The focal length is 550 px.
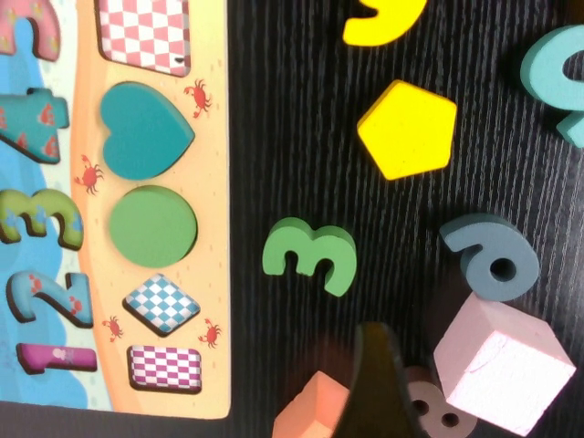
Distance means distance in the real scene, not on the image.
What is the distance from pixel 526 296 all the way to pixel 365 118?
0.10 metres

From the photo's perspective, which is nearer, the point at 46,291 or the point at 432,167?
the point at 432,167

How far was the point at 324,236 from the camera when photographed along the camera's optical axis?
215 mm

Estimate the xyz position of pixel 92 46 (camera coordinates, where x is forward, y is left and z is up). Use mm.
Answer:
(206, 74, 65)

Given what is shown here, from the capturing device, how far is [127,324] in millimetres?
244

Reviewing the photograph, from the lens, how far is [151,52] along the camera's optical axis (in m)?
0.20

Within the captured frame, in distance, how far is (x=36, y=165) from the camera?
0.732 ft

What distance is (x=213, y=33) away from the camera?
20.2 cm

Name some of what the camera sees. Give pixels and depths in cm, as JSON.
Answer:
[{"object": "pink cube", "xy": [502, 360], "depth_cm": 20.1}, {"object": "grey-blue number", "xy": [493, 260], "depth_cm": 21.1}, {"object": "flat yellow pentagon", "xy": [408, 128], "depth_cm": 19.8}]

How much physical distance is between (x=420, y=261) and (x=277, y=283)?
0.06 metres

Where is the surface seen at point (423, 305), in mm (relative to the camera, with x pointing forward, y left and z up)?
(229, -53, -34)

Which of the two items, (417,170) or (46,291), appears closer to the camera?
(417,170)

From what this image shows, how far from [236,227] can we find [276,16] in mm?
82

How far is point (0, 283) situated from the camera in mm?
243

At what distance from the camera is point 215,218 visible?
0.22 metres

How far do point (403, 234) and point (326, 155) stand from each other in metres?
0.04

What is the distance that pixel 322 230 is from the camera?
0.723ft
